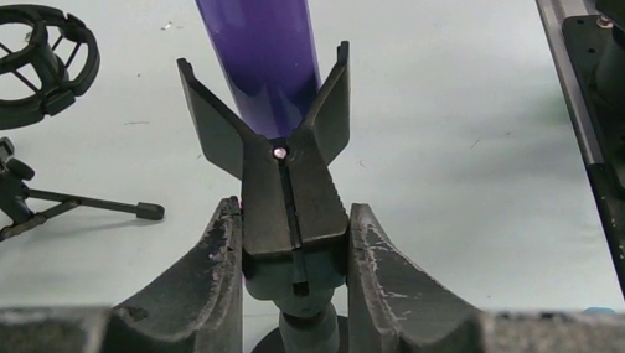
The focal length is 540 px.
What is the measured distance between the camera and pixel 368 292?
8.5cm

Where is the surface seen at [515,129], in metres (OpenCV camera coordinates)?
(0.169, -0.040, 0.442)

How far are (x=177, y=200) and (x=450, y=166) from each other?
22.6cm

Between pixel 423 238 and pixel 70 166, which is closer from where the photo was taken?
pixel 423 238

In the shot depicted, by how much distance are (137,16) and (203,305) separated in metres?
0.600

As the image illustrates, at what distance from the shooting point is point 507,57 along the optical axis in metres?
0.491

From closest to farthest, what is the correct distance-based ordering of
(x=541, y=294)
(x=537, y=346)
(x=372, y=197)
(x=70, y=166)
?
(x=537, y=346)
(x=541, y=294)
(x=372, y=197)
(x=70, y=166)

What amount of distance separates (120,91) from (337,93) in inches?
17.02

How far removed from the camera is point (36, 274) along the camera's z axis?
42.5 centimetres

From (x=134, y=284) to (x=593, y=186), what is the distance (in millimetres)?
356

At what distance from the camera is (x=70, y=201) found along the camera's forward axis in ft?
1.368

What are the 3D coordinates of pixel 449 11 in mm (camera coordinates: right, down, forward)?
(141, -170, 539)

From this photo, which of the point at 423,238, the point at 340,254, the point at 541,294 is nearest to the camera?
the point at 340,254

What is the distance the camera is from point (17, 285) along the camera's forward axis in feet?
1.381

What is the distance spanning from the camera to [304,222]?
12.4cm

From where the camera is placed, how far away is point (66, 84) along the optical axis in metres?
0.298

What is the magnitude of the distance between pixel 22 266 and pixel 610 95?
0.489 meters

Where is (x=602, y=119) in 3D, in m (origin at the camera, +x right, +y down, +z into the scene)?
(0.231, -0.046, 0.423)

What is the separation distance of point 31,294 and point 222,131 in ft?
1.104

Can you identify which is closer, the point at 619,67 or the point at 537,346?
the point at 537,346

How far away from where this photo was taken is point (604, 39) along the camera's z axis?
472mm

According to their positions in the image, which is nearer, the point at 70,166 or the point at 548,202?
the point at 548,202

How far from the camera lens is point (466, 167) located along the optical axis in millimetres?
427
